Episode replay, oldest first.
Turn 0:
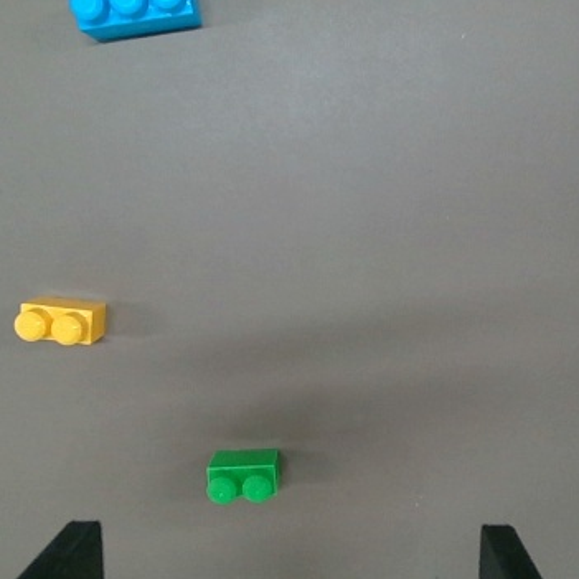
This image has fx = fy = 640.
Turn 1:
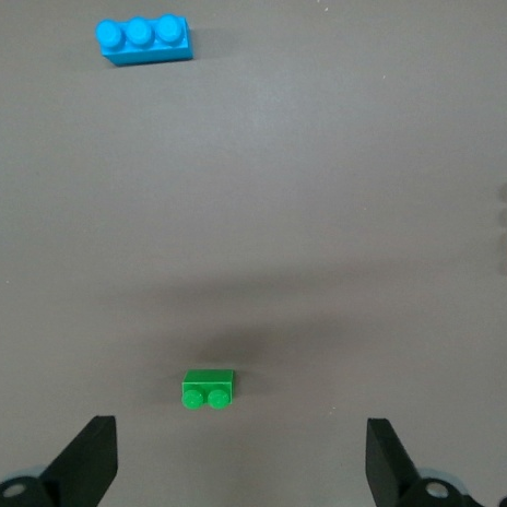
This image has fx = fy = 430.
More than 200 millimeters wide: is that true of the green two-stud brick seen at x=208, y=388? No.
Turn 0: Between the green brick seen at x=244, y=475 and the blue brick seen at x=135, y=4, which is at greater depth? The green brick.
